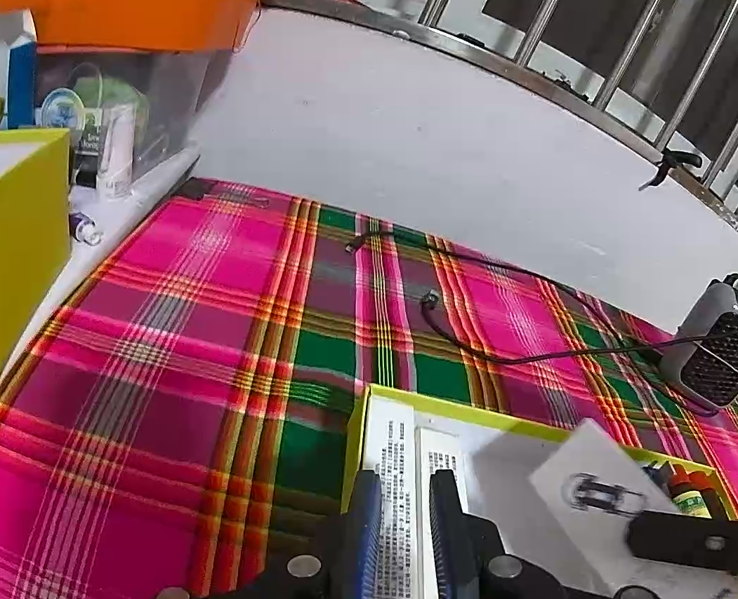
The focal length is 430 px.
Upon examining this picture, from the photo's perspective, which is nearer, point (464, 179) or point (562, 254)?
point (464, 179)

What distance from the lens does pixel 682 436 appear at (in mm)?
311

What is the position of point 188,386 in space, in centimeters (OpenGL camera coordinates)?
(-9.4, -4.2, -20.6)

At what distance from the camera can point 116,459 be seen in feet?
0.519

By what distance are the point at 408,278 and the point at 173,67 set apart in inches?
12.66

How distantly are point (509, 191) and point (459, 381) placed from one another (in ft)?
1.366

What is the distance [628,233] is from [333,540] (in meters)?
0.728

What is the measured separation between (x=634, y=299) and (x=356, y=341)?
2.155 feet

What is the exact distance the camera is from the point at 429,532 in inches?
5.45

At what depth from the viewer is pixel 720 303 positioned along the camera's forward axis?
328 mm

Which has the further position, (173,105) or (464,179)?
(464,179)

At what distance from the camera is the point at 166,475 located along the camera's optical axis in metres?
0.162

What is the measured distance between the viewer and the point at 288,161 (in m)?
0.563

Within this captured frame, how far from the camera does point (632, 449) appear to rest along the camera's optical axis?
220 mm

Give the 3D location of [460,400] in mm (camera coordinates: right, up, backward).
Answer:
(57, -63, -259)

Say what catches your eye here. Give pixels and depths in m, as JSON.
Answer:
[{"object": "plaid tablecloth", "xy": [145, 383], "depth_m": 0.198}]

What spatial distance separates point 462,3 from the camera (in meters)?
0.513

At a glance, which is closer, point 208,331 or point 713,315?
point 208,331
